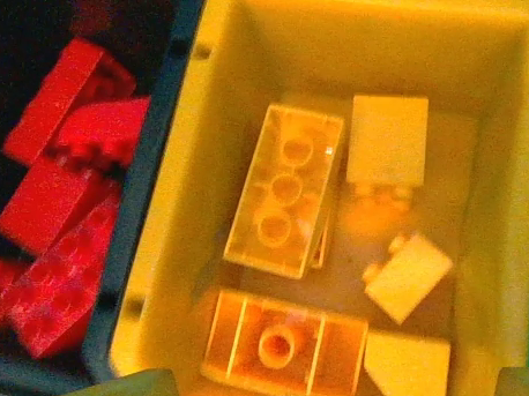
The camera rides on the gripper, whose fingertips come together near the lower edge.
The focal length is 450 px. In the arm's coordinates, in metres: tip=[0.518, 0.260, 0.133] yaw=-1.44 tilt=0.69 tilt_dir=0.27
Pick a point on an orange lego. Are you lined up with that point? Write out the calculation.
Orange lego: at (287, 196)
Spot straight below the gripper: (358, 362)
Offset right in the picture ≈ -0.026 m
Offset up in the picture ≈ 0.063 m
Picture right, in the arm's axes = (cos(yaw), sin(yaw)) = (cos(-1.44), sin(-1.44)) = (0.130, -0.991)
Picture up, in the arm's axes = (-sin(yaw), cos(yaw)) = (0.991, 0.130)
Move = offset right × picture right + offset up × picture up = -0.026 × (0.130, -0.991) + 0.063 × (0.991, 0.130) = (0.059, 0.034) m
New position = tip + move = (0.518, 0.260) + (0.059, 0.034) = (0.577, 0.294) m
Distance to move = √(0.059² + 0.034²) = 0.068 m
Lined up (within 0.02 m)? 0.068 ≥ 0.02, so no
